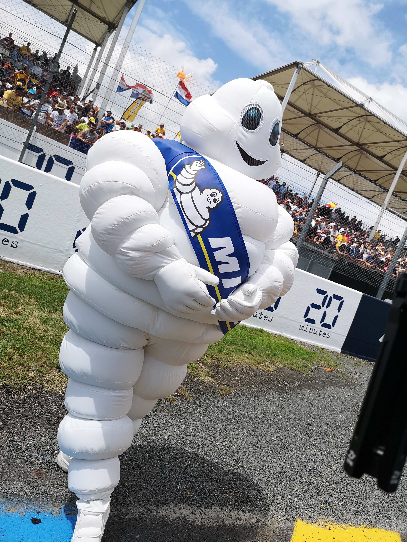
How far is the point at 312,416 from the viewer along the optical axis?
443cm

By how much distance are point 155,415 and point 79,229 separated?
3.01 m

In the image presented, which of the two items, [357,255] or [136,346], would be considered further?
[357,255]

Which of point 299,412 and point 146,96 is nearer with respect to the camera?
point 299,412

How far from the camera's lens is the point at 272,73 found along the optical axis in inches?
434

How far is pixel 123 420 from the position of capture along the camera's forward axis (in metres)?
2.07

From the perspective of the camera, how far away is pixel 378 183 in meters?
18.8

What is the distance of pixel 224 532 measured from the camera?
2.38m

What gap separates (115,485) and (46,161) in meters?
5.88

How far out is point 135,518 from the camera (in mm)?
2242

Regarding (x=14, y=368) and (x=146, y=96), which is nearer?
(x=14, y=368)

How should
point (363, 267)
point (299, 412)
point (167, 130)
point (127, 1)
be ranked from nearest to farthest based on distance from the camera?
point (299, 412), point (167, 130), point (363, 267), point (127, 1)

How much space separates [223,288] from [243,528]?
153 cm

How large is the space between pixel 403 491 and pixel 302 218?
4.74m

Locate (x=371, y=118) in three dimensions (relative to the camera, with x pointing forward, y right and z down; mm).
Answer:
(12203, 4935, -4473)

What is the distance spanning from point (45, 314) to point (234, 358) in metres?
2.25

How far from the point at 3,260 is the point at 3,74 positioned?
357cm

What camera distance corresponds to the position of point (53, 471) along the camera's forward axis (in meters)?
2.36

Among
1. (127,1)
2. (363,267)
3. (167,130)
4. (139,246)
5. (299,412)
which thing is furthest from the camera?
(127,1)

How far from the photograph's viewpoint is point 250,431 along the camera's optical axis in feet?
11.8

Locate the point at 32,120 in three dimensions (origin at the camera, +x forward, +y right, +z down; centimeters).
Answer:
(581, -239, -210)

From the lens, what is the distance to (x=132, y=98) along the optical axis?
229 inches

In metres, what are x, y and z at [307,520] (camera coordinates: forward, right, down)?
(2.74, 0.69, 1.64)
